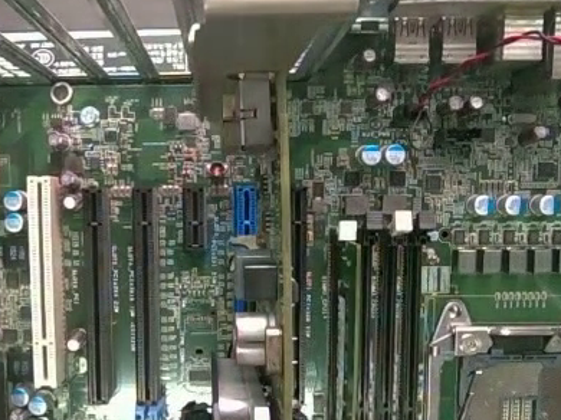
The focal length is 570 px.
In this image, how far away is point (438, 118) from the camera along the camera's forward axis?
0.24 m

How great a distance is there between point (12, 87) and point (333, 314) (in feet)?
0.53

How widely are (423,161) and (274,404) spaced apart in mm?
148

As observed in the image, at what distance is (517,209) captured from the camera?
0.781 ft

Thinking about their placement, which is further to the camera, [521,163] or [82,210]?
[521,163]

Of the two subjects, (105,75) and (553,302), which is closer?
(105,75)

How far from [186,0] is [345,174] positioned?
0.376ft

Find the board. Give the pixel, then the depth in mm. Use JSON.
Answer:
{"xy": [427, 173], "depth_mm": 243}

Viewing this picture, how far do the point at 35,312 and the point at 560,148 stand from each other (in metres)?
0.22

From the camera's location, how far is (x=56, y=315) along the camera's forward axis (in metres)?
0.22

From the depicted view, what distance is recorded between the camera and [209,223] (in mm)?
233

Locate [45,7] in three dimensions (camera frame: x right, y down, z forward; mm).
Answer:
(-60, -52, 141)

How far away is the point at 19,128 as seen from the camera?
225 millimetres

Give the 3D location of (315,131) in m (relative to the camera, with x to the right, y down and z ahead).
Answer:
(0.014, -0.032, 0.238)

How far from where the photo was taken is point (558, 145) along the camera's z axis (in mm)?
248

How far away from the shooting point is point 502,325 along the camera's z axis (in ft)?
0.81

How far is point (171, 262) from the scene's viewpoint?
0.759 feet
